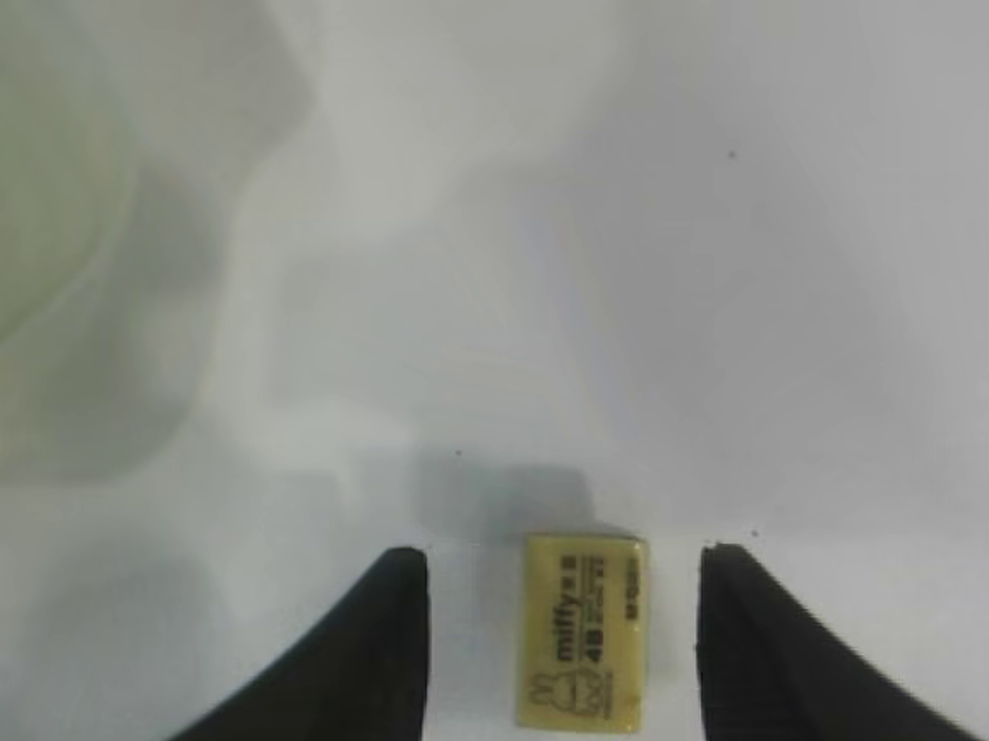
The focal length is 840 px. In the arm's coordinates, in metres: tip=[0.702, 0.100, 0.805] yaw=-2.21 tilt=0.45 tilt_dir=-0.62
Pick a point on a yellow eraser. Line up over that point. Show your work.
Yellow eraser: at (587, 652)
Spot straight below the gripper: (565, 581)
Gap right in the image: about 0.003 m
Gap up in the image: about -0.011 m
Image right, in the arm's axes = (cos(yaw), sin(yaw)) = (cos(-2.21), sin(-2.21)) = (-0.597, -0.803)
Image up, in the arm's axes = (-sin(yaw), cos(yaw)) = (0.803, -0.597)
Move = gap right * image right + gap up * image up = 0.003 * (-0.597, -0.803) + (-0.011) * (0.803, -0.597) = (-0.011, 0.004) m
Target = tip + move = (0.702, 0.100) + (-0.011, 0.004) = (0.691, 0.104) m
Length of the move = sqrt((-0.011)^2 + 0.004^2) = 0.012 m
Already lined up (within 0.02 m)? 0.012 < 0.02, so yes
